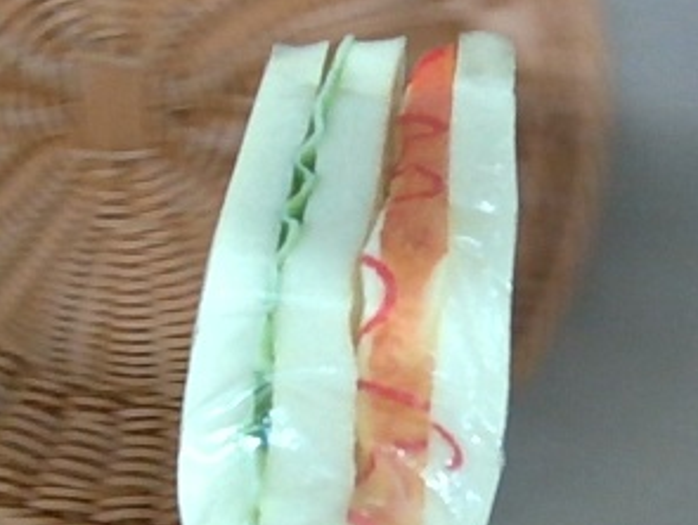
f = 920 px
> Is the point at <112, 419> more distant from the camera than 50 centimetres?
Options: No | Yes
No
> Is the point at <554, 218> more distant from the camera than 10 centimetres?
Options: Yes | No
Yes
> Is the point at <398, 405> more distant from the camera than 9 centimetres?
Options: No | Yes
Yes
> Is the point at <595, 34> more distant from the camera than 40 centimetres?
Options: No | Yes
No
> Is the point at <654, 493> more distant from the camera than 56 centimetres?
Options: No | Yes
No
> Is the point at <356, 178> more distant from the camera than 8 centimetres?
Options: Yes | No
Yes
